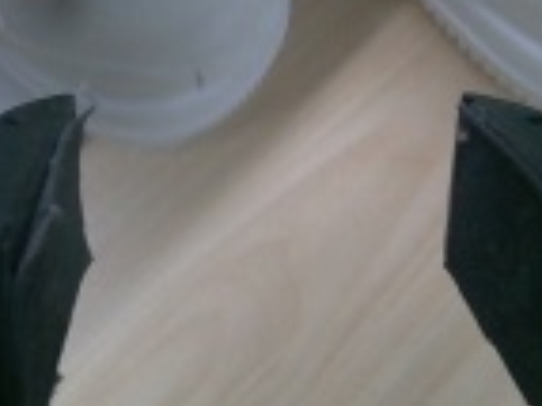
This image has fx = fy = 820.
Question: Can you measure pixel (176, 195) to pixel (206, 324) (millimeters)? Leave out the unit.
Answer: 41

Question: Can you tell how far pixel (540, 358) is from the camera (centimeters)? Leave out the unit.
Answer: 8.9

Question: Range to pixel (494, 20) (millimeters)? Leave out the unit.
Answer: 225

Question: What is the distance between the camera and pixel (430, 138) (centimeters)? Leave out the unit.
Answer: 26.7

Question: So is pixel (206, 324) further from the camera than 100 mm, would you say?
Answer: yep

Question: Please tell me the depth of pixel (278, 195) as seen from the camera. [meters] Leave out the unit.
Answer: 0.262

